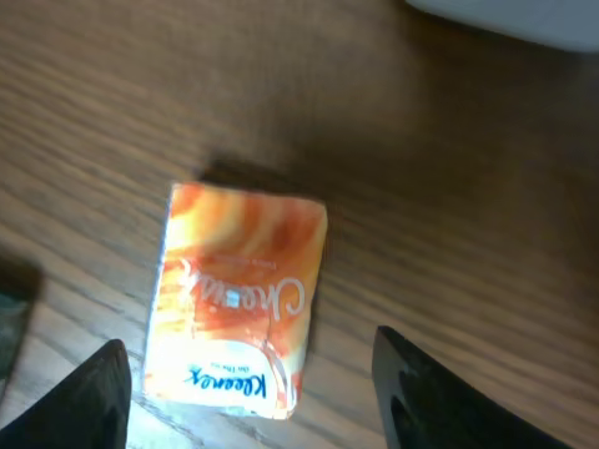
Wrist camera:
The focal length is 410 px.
grip width for the orange Kleenex tissue pack	5 cm
the orange Kleenex tissue pack len	7 cm
the orange Kleenex tissue pack z distance from camera	13 cm
